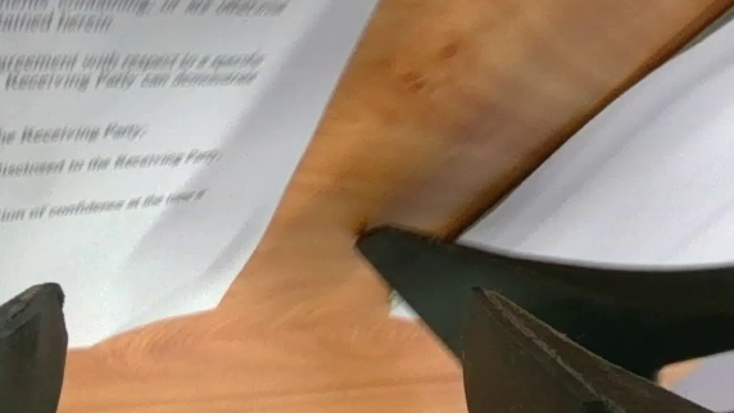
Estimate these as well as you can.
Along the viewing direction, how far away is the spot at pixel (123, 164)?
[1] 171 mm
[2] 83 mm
[1]
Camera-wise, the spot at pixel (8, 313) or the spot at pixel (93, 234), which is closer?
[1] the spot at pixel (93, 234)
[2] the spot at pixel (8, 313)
[2]
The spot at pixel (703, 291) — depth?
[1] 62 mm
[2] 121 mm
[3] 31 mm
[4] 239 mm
[4]
